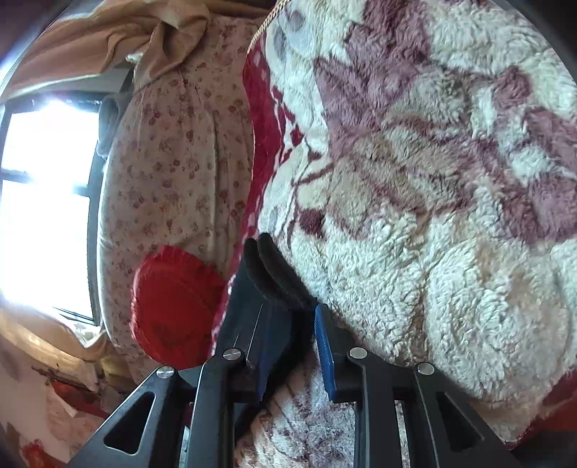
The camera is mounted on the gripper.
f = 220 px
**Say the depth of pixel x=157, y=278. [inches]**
19.2 inches

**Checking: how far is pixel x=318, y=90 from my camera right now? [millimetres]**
134 millimetres

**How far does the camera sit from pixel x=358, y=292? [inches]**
3.9 inches

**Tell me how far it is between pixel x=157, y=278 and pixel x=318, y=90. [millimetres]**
537 millimetres

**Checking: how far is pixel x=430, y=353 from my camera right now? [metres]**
0.065 metres

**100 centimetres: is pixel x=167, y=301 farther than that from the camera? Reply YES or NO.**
NO

